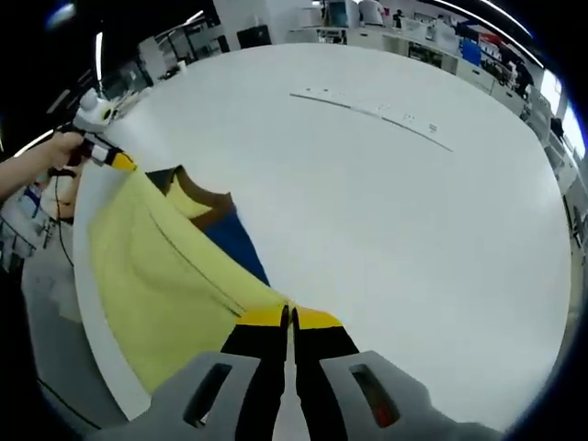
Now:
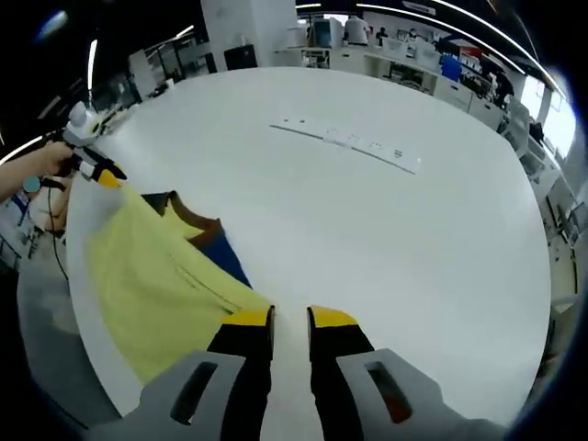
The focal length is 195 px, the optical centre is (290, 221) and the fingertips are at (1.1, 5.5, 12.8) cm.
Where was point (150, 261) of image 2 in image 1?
[151, 246]
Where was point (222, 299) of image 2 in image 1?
[229, 293]
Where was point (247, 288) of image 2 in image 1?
[260, 278]
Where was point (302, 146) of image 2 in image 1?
[326, 114]
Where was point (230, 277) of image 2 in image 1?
[237, 267]
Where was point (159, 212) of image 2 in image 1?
[163, 190]
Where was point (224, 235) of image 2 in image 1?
[235, 212]
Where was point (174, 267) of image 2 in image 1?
[176, 253]
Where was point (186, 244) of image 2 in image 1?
[191, 228]
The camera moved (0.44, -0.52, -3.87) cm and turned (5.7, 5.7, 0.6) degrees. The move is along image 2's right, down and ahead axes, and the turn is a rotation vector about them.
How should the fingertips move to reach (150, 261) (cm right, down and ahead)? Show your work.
In image 1: (151, 246)
Lens distortion: too large to triangulate
Depth by eye ≈ 20.7 cm
Right of the camera ≈ -18.6 cm
Down from the camera ≈ 5.3 cm
Offset = (right, down, depth) - fingertips = (-18.6, 5.3, 20.7) - (1.1, 5.5, 12.8) = (-19.7, -0.2, 7.9) cm
Between the fingers? no
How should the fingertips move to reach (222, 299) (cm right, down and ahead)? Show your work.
In image 1: (229, 293)
Lens distortion: too large to triangulate
Depth by eye ≈ 17.3 cm
Right of the camera ≈ -6.6 cm
Down from the camera ≈ 7.7 cm
Offset = (right, down, depth) - fingertips = (-6.6, 7.7, 17.3) - (1.1, 5.5, 12.8) = (-7.7, 2.2, 4.5) cm
Between the fingers? no
